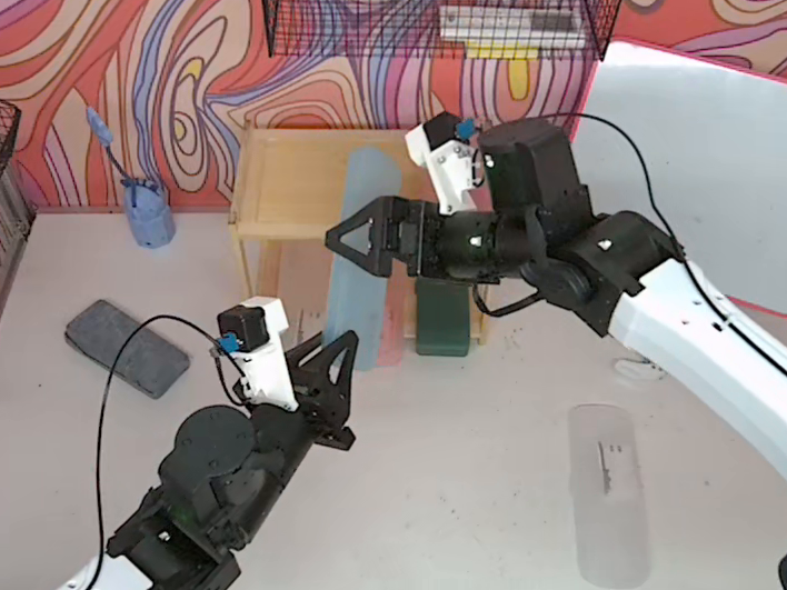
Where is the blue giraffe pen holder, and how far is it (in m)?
(151, 220), 1.147 m
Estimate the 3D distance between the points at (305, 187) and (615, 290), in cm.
48.9
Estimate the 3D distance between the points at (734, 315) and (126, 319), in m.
0.778
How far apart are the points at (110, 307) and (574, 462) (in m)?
0.626
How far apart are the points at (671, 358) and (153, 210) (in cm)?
78.6
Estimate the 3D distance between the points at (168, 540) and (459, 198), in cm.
36.4
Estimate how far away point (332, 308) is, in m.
0.745
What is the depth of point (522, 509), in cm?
93.4
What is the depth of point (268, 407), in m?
0.671
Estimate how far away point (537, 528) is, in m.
0.918
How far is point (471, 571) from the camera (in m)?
0.884
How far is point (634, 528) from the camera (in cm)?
91.7
